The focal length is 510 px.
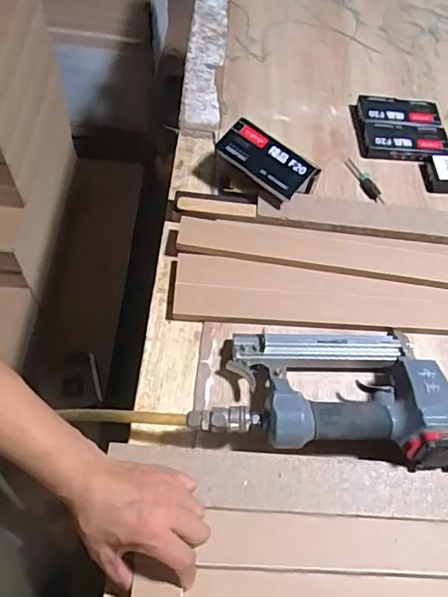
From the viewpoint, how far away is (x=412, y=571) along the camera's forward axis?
42.9cm

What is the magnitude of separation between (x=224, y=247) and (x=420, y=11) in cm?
58.5

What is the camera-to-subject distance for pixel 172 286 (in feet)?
2.01

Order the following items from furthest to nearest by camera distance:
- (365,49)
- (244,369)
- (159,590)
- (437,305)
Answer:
(365,49)
(437,305)
(244,369)
(159,590)

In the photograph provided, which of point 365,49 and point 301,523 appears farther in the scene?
point 365,49

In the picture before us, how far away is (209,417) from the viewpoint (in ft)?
1.57

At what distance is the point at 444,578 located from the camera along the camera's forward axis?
43.3 cm

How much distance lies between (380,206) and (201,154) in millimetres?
257

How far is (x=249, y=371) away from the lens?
20.82 inches

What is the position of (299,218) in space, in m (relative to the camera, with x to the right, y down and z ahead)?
(0.094, -0.096, 0.637)

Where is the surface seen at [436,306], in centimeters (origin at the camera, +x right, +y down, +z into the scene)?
(24.7, 1.0, 58.4)

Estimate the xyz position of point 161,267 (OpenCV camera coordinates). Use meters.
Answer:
(-0.075, -0.036, 0.638)

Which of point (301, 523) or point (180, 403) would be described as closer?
point (301, 523)

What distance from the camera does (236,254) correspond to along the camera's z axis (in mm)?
617

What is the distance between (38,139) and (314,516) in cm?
143.8

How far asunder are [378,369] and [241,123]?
13.82 inches

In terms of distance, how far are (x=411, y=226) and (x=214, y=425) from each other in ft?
1.13

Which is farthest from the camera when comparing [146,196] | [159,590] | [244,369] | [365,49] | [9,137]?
[146,196]

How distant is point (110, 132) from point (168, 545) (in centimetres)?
163.4

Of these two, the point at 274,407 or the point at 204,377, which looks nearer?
the point at 274,407

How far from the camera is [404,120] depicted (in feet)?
2.38

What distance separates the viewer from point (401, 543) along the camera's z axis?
438 millimetres

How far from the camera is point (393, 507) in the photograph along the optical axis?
452mm
